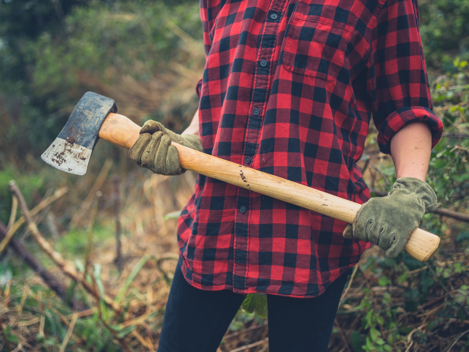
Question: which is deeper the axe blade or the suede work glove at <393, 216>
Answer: The axe blade.

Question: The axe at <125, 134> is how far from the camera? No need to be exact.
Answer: 67 centimeters.

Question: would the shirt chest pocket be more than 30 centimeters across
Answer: No.

